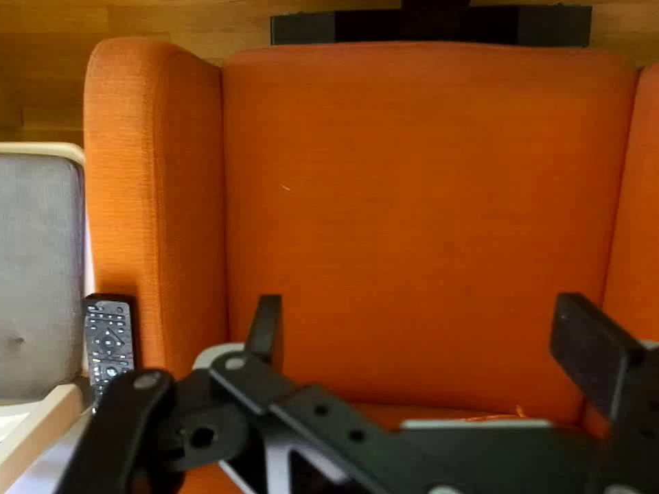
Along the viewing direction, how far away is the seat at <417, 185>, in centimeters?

71.6 cm.

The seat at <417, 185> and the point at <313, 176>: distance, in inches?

5.9 in or so.

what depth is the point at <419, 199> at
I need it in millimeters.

Looks like 720 mm.

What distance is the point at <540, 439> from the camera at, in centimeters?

Depth: 9.3 cm.

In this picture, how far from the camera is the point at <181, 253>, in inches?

I'd estimate 23.2 in.

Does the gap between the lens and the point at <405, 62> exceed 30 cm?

yes

